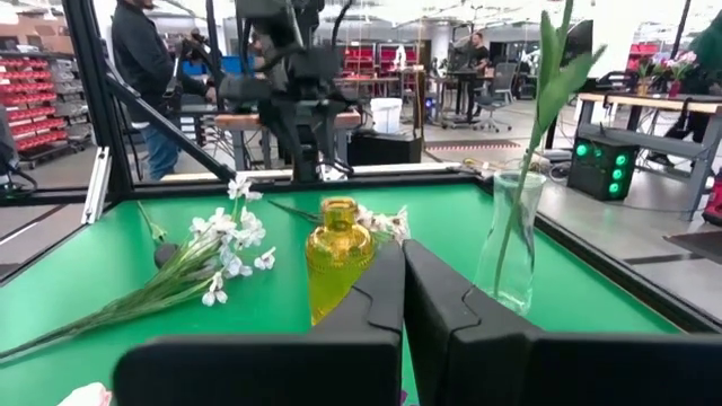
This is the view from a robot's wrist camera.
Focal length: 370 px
Q: Distance between the surface at column 82, row 265 and the surface at column 525, row 186 please
(Unit: mm) Tell me briefly.
A: About 571 mm apart.
Q: How far would I have to move to get from the surface at column 542, row 309 to the surface at column 292, row 308 in a straight line, in mm? Answer in a sentence.
A: My estimate is 276 mm.
Q: Is the distance from the camera to the surface at column 82, row 265 greater than the distance to the surface at column 200, row 284?
A: Yes.
Q: Looking at this photo, what's the depth of the surface at column 542, row 309, in mm? Tell me briefly.
A: Roughly 399 mm from the viewpoint.
Q: From the camera, how far is the surface at column 525, row 186, in mm? Tell me briefly.
A: About 335 mm.
Q: How far off is the surface at column 337, row 58 from the surface at column 200, row 284, in mm? Tell me briefly.
A: Looks like 313 mm.
